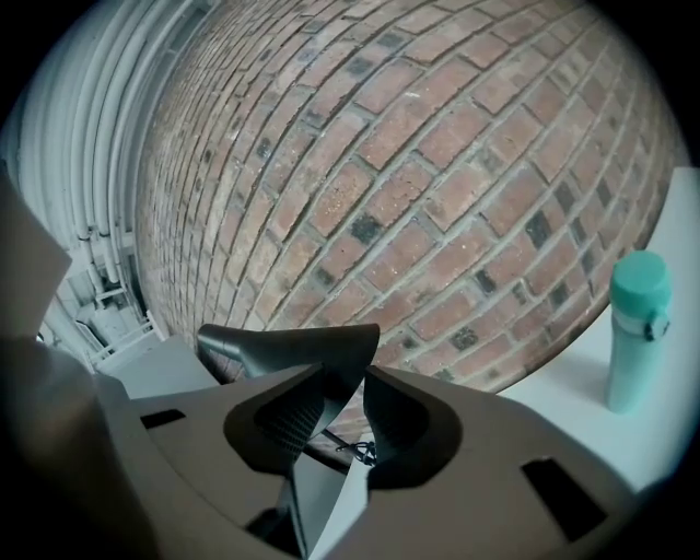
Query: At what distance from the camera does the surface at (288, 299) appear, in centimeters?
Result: 31.3 centimeters
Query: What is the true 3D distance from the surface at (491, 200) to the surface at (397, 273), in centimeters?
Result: 16.3 centimeters
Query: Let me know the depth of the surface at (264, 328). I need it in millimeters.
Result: 372 millimeters
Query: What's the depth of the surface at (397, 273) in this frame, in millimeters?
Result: 233 millimeters
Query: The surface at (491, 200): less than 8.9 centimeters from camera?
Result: nope
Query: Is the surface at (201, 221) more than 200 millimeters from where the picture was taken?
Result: yep
